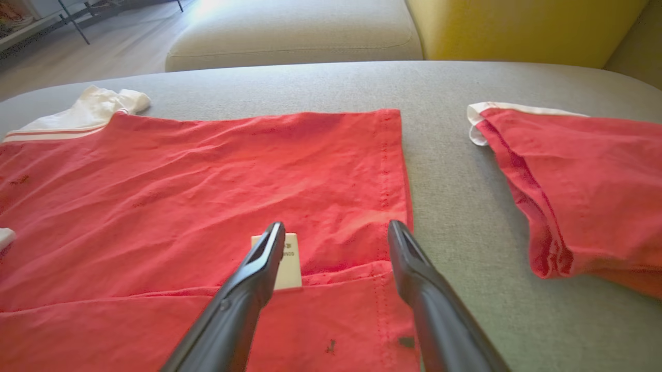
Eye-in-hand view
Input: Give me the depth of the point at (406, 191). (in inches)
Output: Roughly 8 inches.
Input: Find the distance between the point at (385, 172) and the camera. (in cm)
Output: Roughly 20 centimeters.
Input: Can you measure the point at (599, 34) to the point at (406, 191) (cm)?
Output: Roughly 51 centimeters.
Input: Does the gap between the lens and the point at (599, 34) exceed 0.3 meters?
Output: Yes.
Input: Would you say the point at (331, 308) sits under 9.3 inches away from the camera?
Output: Yes.
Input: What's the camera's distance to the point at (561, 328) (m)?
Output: Roughly 0.14 meters.
